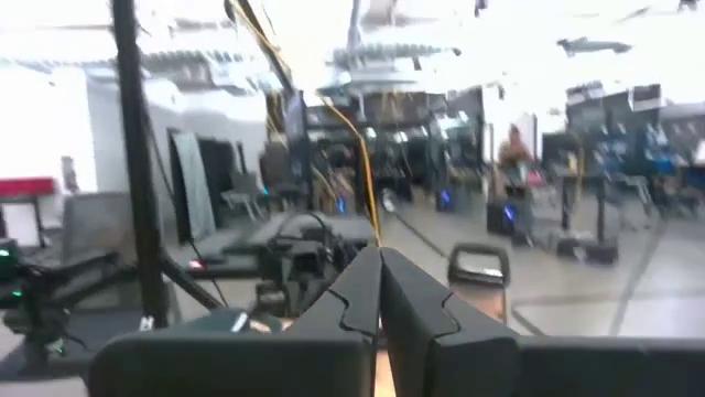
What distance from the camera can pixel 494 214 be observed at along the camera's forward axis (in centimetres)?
535.4

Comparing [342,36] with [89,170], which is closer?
[342,36]

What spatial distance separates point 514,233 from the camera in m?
5.151

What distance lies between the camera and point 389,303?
8.6cm

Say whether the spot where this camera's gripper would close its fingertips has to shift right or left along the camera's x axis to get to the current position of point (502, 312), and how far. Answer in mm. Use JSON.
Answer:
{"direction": "right", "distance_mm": 273}

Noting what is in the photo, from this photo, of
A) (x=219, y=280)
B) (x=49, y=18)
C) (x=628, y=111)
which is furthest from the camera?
(x=628, y=111)

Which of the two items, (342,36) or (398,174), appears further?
(398,174)

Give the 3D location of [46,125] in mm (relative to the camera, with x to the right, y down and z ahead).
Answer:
(-4132, -1040, 4832)

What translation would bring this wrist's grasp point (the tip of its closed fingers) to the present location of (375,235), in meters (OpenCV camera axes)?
(0.083, 0.104, 1.175)

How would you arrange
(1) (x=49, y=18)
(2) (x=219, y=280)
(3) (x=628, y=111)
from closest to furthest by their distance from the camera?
(2) (x=219, y=280) < (1) (x=49, y=18) < (3) (x=628, y=111)

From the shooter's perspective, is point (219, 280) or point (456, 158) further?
point (456, 158)

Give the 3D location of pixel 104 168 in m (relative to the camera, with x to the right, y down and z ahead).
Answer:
(-3.474, -0.468, 5.021)

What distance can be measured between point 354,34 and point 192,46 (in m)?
2.179

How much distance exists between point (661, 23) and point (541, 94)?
4.889 ft

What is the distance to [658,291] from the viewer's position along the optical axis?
10.328ft

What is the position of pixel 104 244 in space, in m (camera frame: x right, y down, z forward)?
(-1.258, 0.221, 1.818)

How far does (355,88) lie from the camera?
566.0 cm

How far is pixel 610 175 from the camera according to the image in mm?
4959

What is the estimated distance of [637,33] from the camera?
14.797 ft

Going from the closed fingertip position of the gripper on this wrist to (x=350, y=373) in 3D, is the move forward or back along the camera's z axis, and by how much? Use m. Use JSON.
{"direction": "back", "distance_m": 0.075}

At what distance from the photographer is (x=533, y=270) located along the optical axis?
12.701 feet

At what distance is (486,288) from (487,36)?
4907 millimetres

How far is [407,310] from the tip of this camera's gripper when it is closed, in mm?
37

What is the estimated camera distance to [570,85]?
16.053ft

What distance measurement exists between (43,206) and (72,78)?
1832 mm

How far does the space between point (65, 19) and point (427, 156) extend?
16.777 ft

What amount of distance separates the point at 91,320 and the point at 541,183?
16.788 feet
